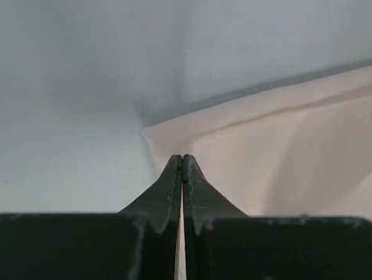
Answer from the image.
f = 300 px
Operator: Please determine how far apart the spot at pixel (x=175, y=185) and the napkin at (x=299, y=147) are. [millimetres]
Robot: ~131 millimetres.
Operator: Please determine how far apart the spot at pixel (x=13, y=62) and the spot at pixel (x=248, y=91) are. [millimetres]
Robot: ~121 millimetres.
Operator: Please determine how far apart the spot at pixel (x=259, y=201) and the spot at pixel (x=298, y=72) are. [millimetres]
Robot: ~99 millimetres.
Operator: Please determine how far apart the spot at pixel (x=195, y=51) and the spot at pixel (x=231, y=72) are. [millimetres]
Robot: ~26 millimetres.
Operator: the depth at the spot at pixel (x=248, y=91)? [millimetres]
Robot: ~174 millimetres.
